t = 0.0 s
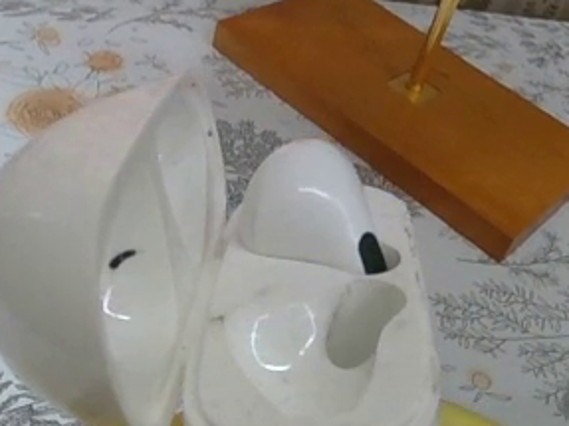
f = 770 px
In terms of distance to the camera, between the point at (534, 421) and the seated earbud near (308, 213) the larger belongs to the point at (534, 421).
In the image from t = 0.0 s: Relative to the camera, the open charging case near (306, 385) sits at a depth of 6.1 centimetres.
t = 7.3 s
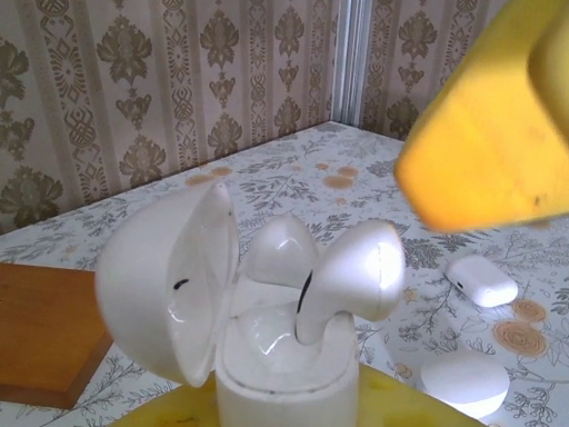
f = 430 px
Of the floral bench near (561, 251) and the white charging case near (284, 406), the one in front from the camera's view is the white charging case.
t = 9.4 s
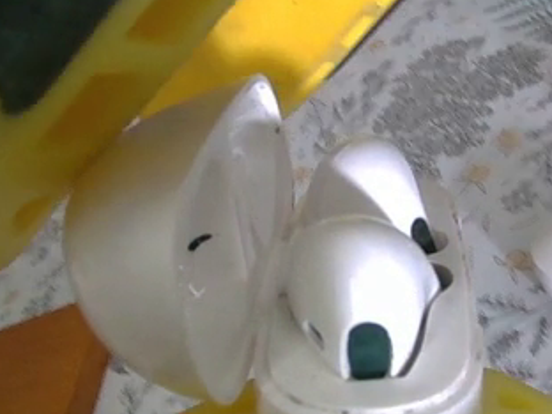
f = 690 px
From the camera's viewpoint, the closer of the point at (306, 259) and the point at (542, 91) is the point at (306, 259).
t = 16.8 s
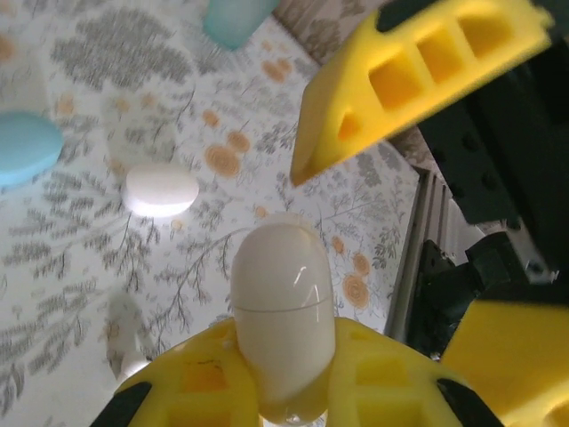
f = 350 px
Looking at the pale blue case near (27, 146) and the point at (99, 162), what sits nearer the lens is the pale blue case near (27, 146).
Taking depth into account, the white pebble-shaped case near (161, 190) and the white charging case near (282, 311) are 22.9 centimetres apart.
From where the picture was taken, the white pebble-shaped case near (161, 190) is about 26.8 centimetres away.
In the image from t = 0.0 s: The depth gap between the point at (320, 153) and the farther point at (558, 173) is 34.0 centimetres.
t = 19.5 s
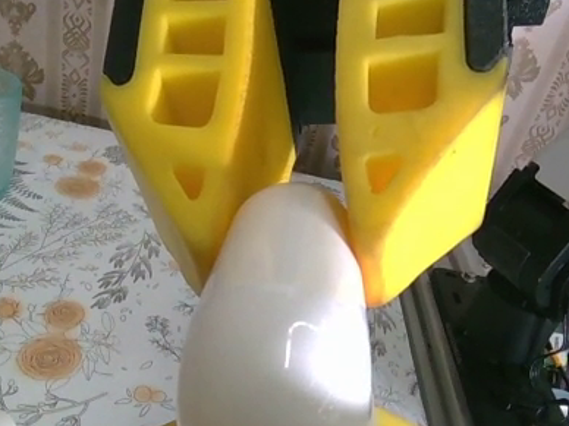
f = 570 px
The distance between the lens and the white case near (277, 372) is 5.5 centimetres.
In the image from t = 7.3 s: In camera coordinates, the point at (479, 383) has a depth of 26.6 centimetres.
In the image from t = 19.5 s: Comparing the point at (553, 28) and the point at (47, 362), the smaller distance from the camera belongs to the point at (47, 362).
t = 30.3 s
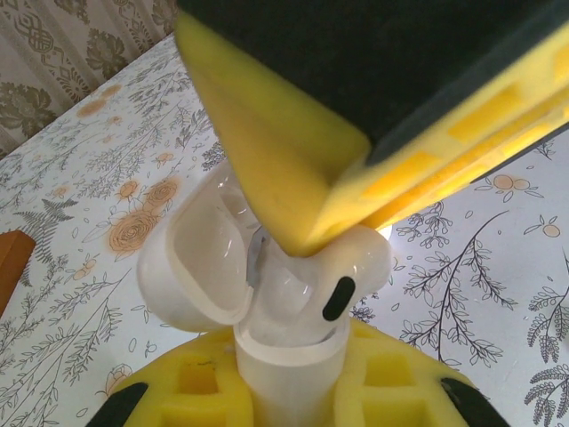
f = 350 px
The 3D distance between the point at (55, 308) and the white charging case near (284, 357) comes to 24.6 centimetres.
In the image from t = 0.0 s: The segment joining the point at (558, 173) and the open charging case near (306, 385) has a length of 39.0 centimetres.
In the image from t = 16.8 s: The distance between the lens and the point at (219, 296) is 28.3 centimetres.
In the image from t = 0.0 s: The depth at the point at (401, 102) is 43.5 centimetres.
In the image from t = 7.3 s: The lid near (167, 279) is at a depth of 5.5 centimetres.
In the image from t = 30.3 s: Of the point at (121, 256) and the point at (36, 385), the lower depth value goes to the point at (36, 385).
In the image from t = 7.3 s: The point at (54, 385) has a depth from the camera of 26.6 centimetres.
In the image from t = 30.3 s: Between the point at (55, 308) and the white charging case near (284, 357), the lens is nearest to the white charging case near (284, 357).
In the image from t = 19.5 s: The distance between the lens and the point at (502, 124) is 70.5 centimetres.
